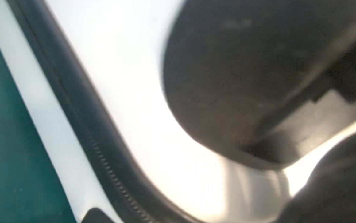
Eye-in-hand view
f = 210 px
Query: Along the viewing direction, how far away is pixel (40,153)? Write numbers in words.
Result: one hundred sixty-two millimetres
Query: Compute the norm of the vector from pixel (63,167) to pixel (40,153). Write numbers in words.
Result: fifty-one millimetres
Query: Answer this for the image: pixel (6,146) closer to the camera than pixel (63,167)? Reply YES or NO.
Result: NO
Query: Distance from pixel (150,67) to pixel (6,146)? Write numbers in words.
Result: one hundred sixty millimetres
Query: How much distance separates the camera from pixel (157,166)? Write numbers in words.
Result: sixty-seven millimetres
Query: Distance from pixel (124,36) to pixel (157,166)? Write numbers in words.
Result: forty-two millimetres
